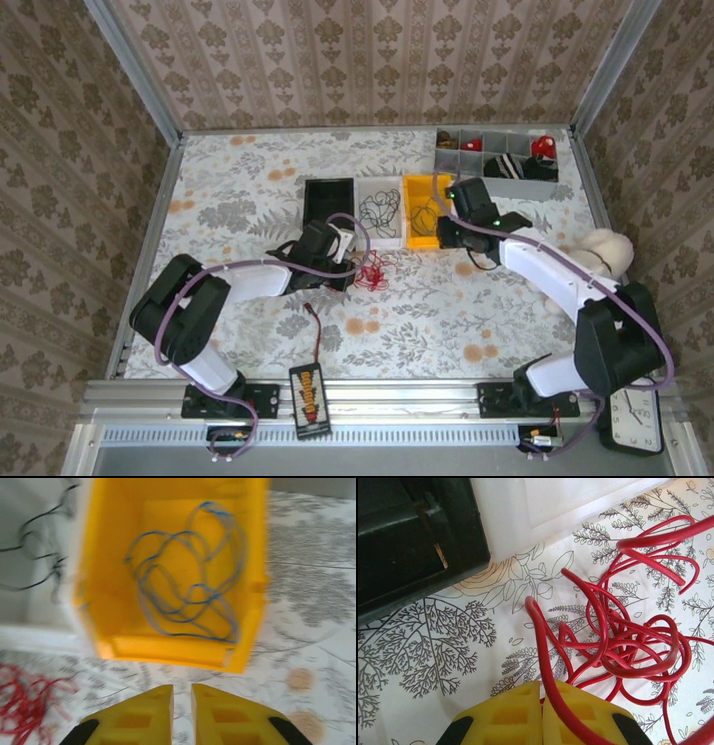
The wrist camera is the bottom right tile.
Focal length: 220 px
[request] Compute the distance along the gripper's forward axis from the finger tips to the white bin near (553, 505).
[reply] 2.0 cm
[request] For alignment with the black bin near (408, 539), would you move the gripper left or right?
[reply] left
